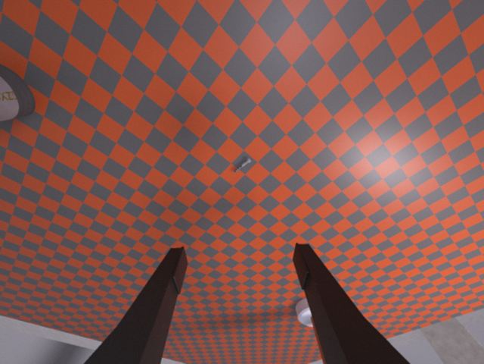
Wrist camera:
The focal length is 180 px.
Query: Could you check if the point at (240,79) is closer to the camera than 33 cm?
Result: yes
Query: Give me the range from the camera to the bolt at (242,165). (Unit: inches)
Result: 7.8 in
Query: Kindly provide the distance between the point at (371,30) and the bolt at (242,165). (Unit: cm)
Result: 15.7 cm
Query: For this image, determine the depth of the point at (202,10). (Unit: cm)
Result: 13.6 cm
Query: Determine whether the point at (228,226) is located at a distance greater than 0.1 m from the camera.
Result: yes
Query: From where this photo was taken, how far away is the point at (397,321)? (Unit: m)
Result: 0.404 m
